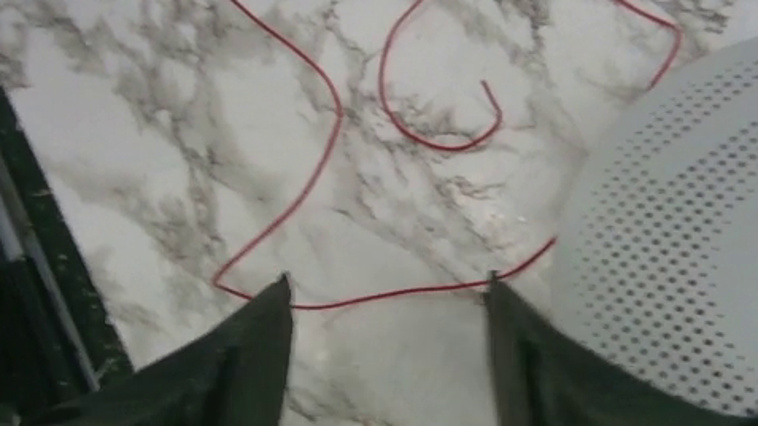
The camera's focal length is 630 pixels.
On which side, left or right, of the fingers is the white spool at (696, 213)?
right
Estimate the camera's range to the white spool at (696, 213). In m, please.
roughly 0.221 m
